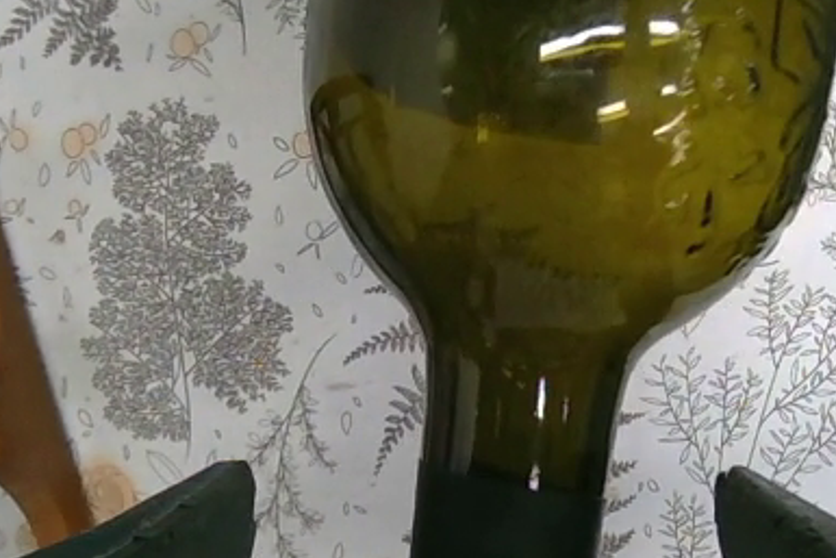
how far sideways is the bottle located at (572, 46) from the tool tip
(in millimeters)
My estimate is 11 millimeters to the right.
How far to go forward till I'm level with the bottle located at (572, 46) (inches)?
0.5 inches or so.
